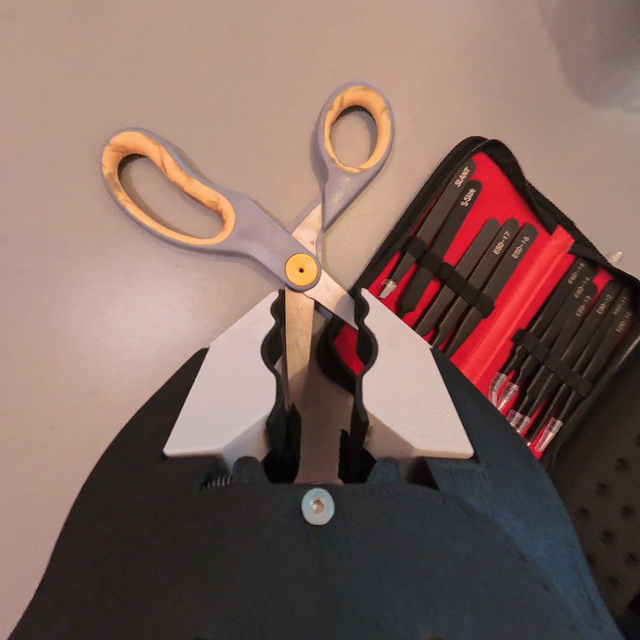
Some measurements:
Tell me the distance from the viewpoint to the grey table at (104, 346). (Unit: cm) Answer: About 14.1 centimetres.
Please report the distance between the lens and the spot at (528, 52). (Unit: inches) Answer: I'd estimate 6.5 inches.
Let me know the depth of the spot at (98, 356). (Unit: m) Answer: Looks like 0.141 metres.
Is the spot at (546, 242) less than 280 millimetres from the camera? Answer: Yes.
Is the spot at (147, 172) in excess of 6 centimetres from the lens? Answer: Yes.
